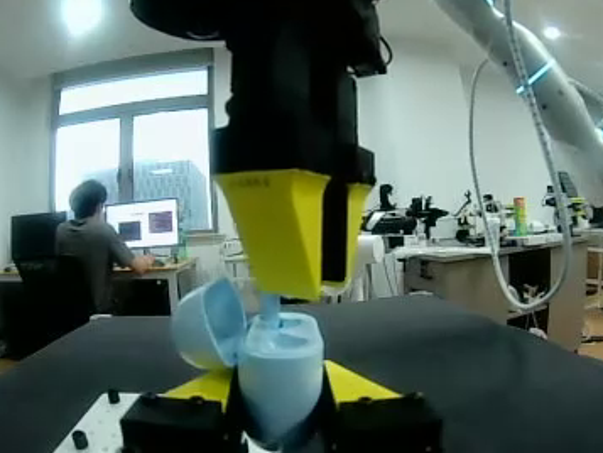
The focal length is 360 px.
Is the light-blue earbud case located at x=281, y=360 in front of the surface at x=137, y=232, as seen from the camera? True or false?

true

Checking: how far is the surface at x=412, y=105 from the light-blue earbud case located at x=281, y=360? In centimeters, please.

310.1

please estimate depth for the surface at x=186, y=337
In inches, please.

3.9

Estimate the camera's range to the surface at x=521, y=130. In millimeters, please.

2992

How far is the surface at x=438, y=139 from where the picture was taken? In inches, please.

112.6

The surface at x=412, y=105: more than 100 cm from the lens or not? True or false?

true

